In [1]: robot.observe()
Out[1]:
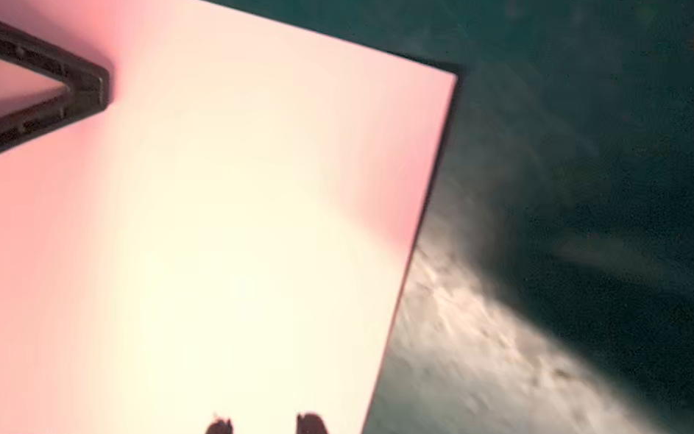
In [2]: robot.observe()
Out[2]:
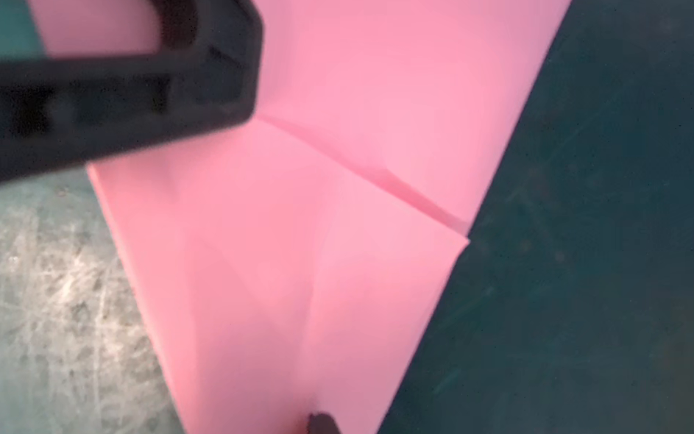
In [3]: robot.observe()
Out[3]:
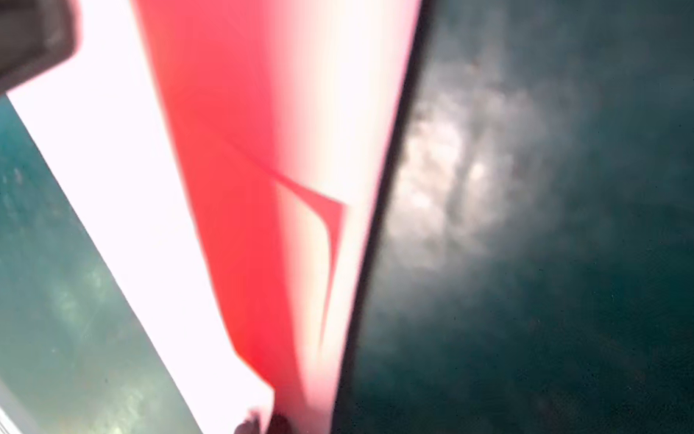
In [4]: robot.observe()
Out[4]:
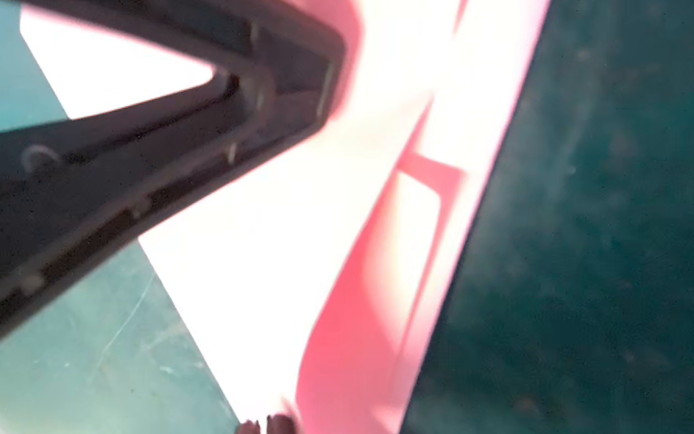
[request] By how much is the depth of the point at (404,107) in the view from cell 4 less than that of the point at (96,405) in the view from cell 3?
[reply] 0.070 m
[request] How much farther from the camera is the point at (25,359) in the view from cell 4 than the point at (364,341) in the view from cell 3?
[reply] 0.082 m
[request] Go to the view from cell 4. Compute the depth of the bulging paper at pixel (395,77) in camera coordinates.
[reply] 0.073 m
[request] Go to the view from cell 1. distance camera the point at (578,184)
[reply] 0.104 m
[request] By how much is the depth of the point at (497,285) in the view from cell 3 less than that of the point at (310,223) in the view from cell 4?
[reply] 0.026 m
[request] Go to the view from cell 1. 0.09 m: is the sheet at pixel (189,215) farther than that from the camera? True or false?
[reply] true
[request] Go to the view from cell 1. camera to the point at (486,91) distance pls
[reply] 0.109 m
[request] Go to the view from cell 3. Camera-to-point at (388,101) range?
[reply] 0.058 m
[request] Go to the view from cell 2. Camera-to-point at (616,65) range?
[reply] 0.121 m
